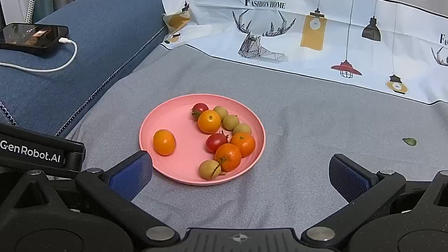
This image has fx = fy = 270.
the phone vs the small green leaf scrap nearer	phone
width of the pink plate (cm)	19.9
